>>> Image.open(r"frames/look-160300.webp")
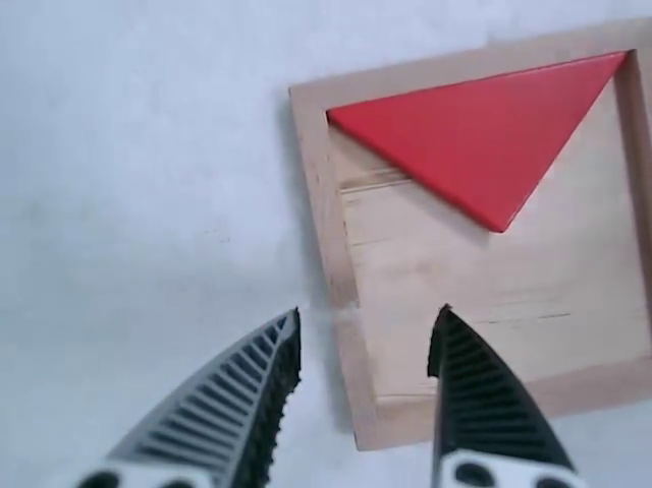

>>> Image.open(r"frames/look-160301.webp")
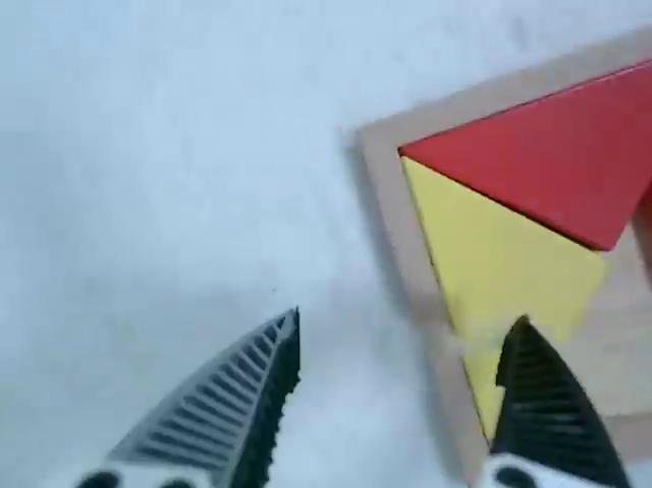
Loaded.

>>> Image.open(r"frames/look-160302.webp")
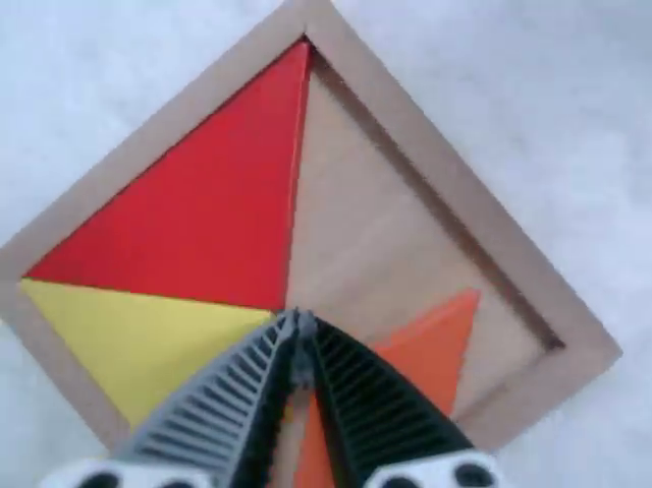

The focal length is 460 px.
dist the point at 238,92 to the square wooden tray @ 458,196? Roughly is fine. Approx. 6 cm.
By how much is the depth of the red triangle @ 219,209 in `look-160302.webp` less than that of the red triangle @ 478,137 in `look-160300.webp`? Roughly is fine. 3 cm.
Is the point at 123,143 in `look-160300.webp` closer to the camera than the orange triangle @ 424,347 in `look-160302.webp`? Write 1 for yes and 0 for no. 0
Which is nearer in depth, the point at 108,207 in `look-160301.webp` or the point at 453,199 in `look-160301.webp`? The point at 453,199 in `look-160301.webp`.
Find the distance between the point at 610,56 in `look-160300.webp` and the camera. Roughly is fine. Approx. 15 cm.
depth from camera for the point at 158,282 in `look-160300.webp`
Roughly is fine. Approx. 16 cm.
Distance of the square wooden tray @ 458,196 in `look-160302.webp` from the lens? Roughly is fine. Approx. 11 cm.
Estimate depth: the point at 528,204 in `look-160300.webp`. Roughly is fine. Approx. 15 cm.
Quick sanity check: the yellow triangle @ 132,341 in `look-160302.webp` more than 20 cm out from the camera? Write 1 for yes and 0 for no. 0
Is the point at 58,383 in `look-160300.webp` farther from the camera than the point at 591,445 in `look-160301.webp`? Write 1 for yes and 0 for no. 1
